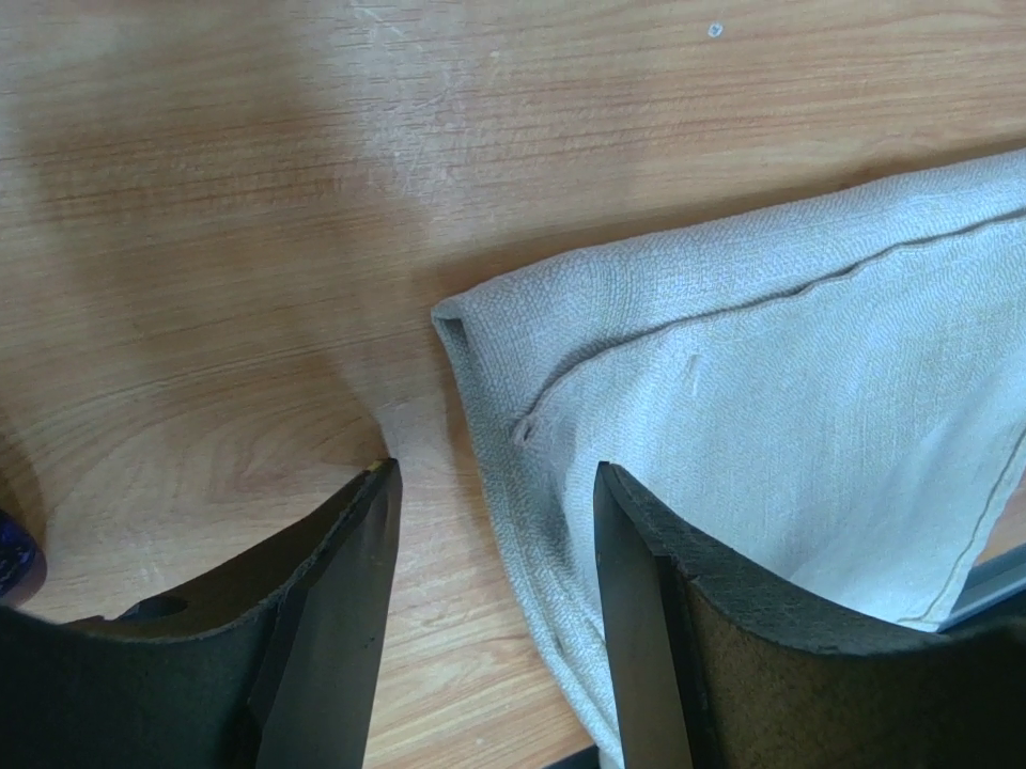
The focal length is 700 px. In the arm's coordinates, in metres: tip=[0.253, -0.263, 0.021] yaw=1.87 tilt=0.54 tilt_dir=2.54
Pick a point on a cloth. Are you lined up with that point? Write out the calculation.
Cloth: pixel (820, 356)
Going straight down, the gripper lands at: (480, 457)
Gap right in the picture ≈ 0.104 m
Gap up in the picture ≈ 0.002 m
Picture right, in the arm's axes = (cos(yaw), sin(yaw)) = (cos(1.87), sin(1.87)) = (-0.295, 0.956)
Picture up, in the arm's axes = (-sin(yaw), cos(yaw)) = (-0.956, -0.295)
Move = gap right × picture right + gap up × picture up = 0.104 × (-0.295, 0.956) + 0.002 × (-0.956, -0.295) = (-0.033, 0.099) m
Target = tip + move = (0.253, -0.263) + (-0.033, 0.099) = (0.220, -0.164) m
Length of the move = √((-0.033)² + 0.099²) = 0.104 m
Lined up (within 0.02 m)? 0.104 ≥ 0.02, so no
